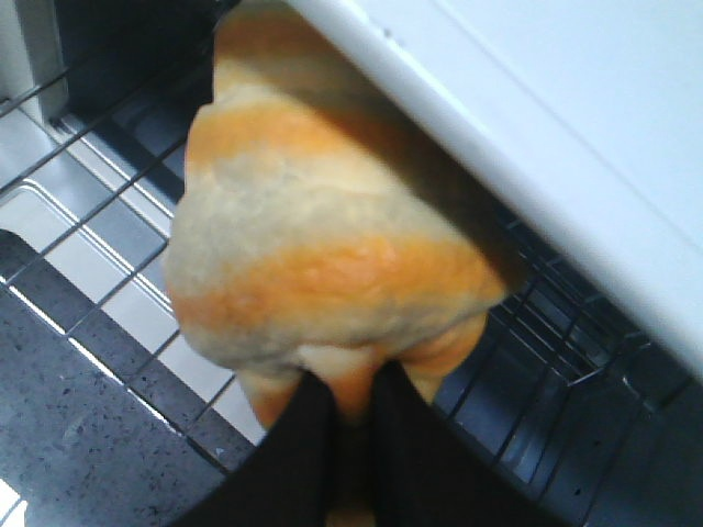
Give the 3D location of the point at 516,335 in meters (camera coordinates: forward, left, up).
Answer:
(0.276, -0.082, -0.043)

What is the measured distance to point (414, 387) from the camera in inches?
3.80

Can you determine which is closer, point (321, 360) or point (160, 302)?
point (321, 360)

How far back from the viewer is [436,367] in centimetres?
11.2

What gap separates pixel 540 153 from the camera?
0.09 meters

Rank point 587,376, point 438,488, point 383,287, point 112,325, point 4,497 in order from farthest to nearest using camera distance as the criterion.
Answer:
point 587,376 > point 112,325 > point 4,497 > point 383,287 > point 438,488

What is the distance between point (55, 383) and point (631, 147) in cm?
22.7

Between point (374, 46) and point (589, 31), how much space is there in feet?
0.14

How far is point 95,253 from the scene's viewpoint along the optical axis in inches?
8.34

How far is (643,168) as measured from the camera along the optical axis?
9.2 centimetres

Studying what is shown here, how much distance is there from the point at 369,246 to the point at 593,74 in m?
0.05

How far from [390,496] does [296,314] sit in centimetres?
3.3

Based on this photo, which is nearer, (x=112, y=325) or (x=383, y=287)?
(x=383, y=287)

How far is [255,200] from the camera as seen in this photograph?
99 mm

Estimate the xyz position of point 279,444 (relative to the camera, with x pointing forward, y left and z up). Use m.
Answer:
(0.080, 0.011, -0.028)

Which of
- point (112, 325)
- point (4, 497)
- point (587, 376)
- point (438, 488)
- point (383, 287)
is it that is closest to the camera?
point (438, 488)

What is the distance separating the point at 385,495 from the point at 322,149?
6.2 centimetres

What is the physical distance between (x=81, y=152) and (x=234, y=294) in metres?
0.16

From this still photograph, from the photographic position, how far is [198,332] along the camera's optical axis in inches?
4.04

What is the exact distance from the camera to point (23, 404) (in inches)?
8.54

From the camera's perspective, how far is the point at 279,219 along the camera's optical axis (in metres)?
0.09

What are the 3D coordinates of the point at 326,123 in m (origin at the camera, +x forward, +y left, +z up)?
(0.100, 0.005, 0.024)
